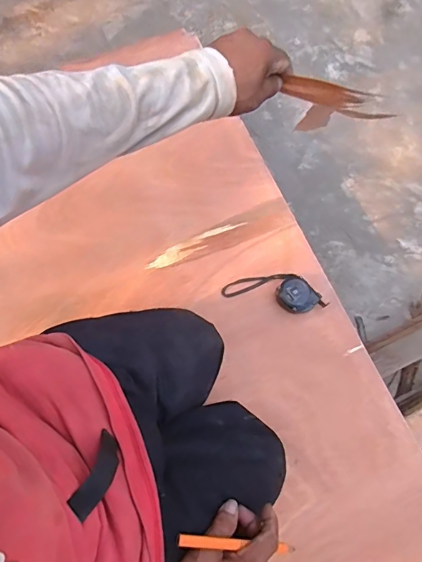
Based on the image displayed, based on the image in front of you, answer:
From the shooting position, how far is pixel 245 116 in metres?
1.044

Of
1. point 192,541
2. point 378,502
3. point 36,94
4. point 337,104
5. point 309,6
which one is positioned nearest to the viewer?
point 36,94

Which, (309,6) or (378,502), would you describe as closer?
(378,502)

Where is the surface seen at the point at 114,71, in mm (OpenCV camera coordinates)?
(-84, -182, 387)

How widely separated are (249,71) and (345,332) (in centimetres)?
48.9

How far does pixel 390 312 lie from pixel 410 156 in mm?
377

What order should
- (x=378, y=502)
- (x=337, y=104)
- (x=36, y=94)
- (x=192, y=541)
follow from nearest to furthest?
(x=36, y=94)
(x=192, y=541)
(x=337, y=104)
(x=378, y=502)

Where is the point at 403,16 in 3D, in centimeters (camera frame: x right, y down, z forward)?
(47.9, -65.9, 110.2)

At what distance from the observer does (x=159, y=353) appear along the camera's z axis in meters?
0.560

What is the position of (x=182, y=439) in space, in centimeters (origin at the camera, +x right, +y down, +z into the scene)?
(-3.6, 20.2, 56.4)

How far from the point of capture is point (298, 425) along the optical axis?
72.3 cm

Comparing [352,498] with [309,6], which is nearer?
[352,498]

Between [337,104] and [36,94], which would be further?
[337,104]

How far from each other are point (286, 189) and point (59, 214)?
1.619 ft

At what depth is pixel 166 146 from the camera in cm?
84.1

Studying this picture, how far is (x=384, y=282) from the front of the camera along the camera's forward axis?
3.161ft

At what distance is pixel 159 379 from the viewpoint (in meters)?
0.548

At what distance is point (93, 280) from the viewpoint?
0.780 m

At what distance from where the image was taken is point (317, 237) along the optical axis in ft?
3.239

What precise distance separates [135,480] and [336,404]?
0.400 metres

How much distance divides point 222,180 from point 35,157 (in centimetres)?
52.2

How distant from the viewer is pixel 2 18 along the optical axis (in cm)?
107.1

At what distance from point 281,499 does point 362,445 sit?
156 millimetres
